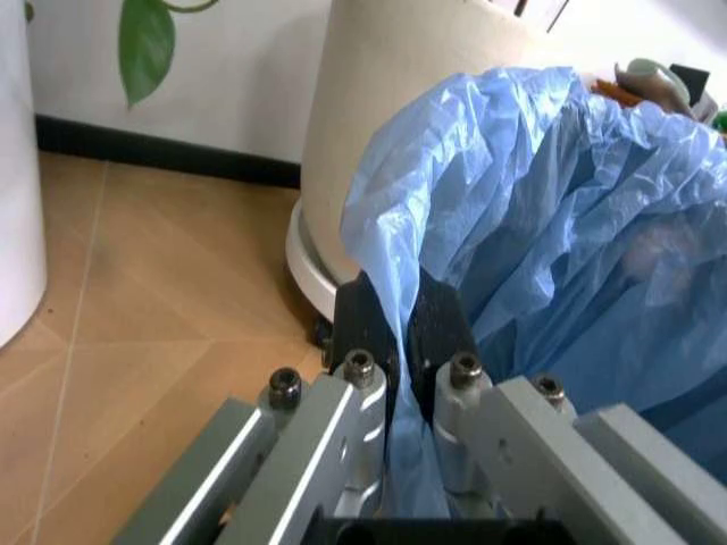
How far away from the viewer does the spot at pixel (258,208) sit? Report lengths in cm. Roughly 94.3 centimetres from the viewpoint.
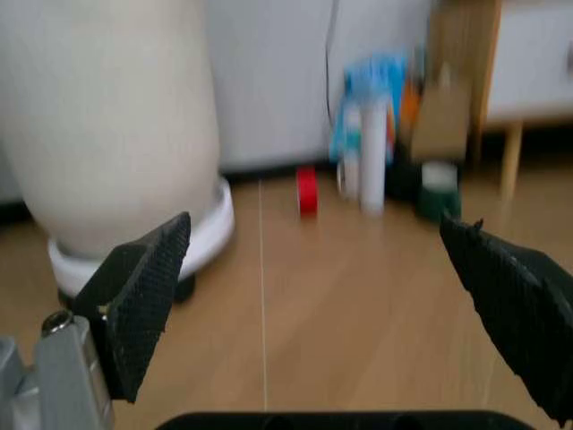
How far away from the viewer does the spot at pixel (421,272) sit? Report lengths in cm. Roughly 59.4 centimetres from the viewpoint.
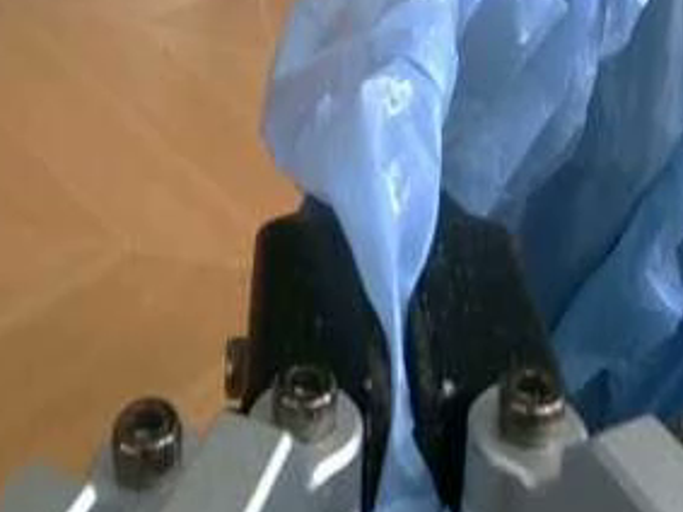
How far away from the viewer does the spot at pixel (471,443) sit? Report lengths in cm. Roughly 8.8 centimetres from the viewpoint.
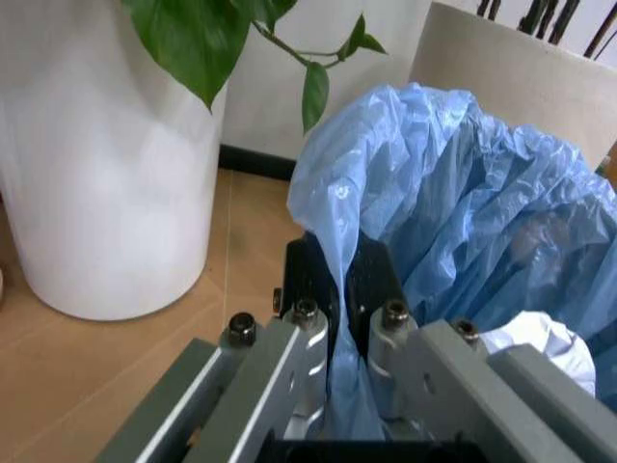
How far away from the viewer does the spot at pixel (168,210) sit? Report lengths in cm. Roughly 51.3 centimetres from the viewpoint.
